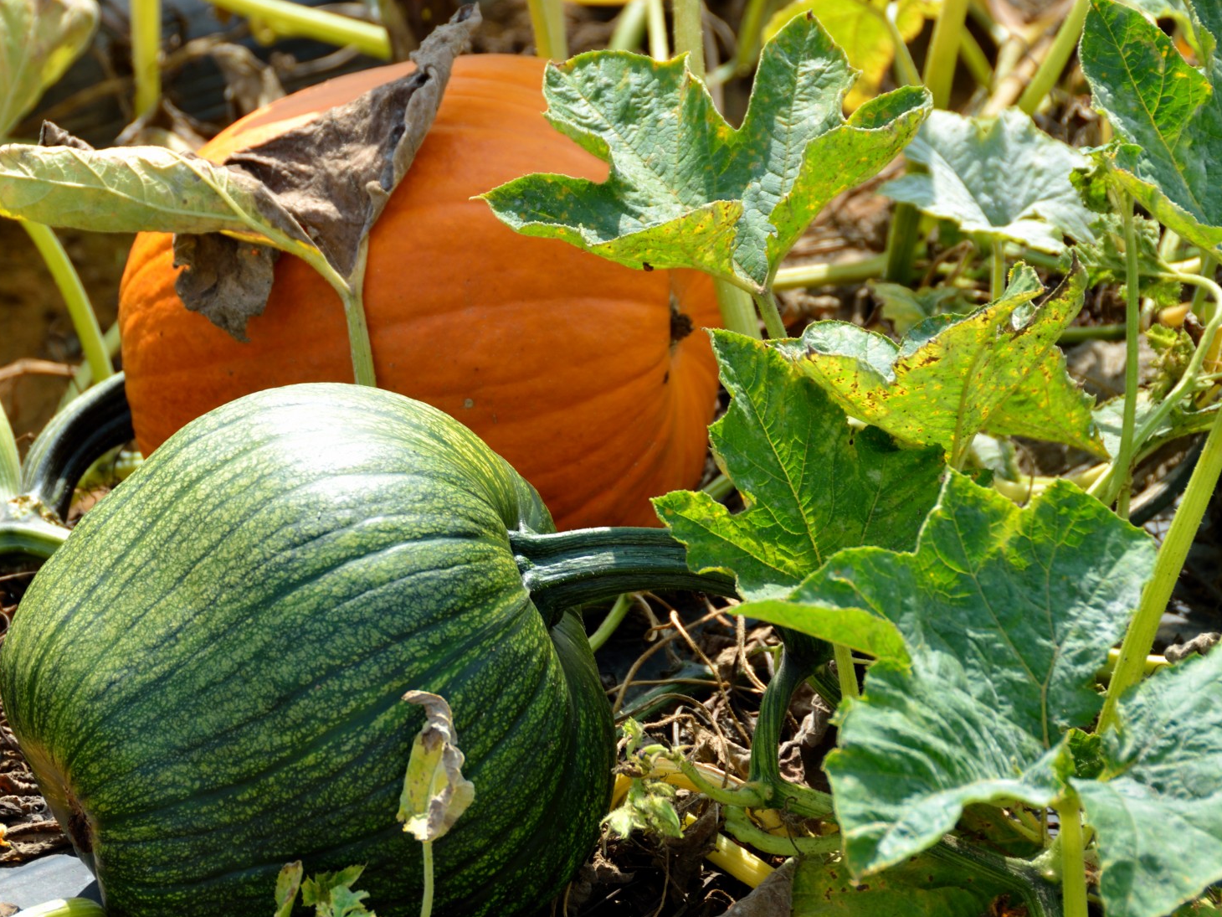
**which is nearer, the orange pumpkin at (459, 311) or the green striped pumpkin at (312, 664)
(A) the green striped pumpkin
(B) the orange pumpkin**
(A) the green striped pumpkin

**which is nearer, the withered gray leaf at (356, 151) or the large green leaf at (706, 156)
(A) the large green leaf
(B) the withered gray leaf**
(A) the large green leaf

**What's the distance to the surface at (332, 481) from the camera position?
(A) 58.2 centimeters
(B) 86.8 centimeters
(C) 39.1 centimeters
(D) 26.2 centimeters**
(B) 86.8 centimeters

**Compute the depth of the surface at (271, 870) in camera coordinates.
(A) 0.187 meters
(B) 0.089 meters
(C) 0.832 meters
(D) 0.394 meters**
(C) 0.832 meters

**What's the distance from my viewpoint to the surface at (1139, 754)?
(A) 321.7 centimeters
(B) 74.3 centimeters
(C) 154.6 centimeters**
(B) 74.3 centimeters

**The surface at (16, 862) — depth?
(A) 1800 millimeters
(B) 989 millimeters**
(B) 989 millimeters

